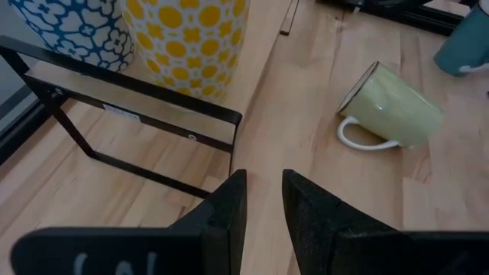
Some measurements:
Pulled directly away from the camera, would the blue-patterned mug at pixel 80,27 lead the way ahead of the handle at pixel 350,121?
no
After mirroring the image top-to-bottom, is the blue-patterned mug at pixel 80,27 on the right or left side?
left
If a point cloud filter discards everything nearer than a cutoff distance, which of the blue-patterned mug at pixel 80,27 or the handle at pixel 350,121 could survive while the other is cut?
the handle
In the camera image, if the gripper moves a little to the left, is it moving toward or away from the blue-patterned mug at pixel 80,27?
toward
